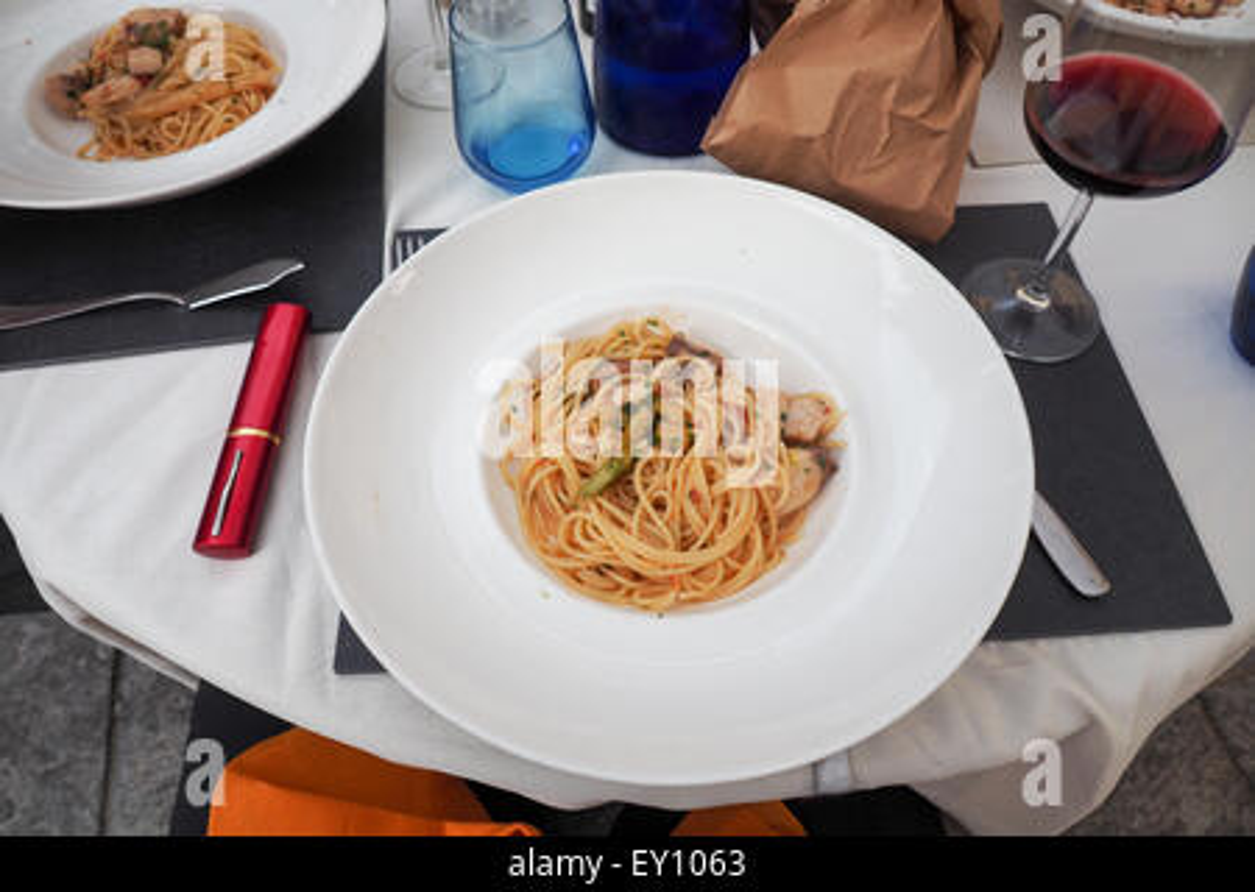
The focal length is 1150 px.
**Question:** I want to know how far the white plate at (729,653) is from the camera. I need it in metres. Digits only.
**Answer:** 0.427

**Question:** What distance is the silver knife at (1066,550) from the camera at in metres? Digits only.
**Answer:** 0.458

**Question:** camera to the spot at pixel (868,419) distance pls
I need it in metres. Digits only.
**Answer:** 0.486

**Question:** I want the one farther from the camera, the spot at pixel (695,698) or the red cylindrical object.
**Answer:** red cylindrical object

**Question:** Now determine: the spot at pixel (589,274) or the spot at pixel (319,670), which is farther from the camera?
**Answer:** spot at pixel (589,274)

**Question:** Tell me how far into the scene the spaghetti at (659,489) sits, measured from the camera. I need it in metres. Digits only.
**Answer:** 0.524

